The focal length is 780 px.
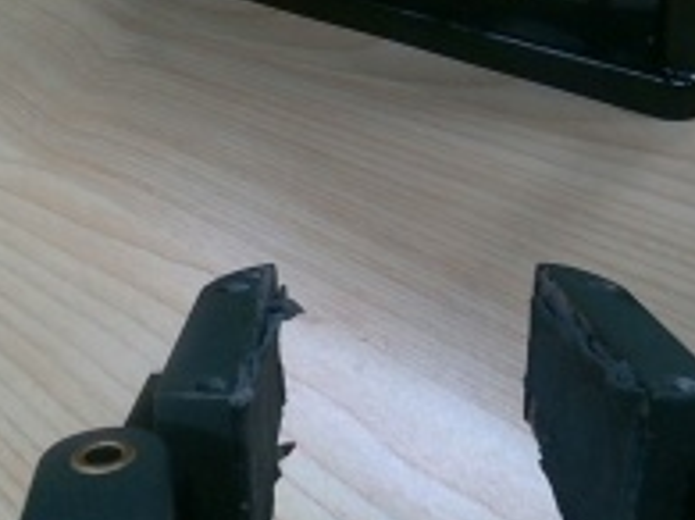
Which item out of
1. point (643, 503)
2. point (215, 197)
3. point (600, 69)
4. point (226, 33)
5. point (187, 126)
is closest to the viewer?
point (643, 503)

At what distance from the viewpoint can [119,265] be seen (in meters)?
0.225

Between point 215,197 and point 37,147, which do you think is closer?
point 215,197

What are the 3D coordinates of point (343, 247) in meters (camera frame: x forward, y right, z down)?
(0.209, -0.001, -0.003)

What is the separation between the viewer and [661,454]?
7.2cm

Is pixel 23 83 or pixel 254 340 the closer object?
pixel 254 340

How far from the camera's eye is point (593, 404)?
0.264 feet

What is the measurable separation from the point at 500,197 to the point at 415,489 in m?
0.081

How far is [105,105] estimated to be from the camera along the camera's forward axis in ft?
0.883

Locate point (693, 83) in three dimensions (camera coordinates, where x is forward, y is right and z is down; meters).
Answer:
(0.197, 0.087, -0.044)

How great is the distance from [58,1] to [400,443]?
0.784 feet

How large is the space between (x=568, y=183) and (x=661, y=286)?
0.125 feet

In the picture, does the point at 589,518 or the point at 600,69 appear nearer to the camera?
the point at 589,518

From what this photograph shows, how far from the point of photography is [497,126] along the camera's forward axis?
0.220 metres

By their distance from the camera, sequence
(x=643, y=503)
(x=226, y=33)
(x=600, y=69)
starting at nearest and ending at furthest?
(x=643, y=503), (x=600, y=69), (x=226, y=33)

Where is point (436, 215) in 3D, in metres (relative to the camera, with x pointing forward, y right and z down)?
(0.207, 0.024, -0.012)

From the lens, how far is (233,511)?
74 millimetres

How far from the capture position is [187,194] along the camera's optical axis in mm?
235

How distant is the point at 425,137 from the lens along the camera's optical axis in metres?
0.224

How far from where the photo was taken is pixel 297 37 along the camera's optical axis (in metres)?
0.264

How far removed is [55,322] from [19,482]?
0.047m

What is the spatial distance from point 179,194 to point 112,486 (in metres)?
0.178
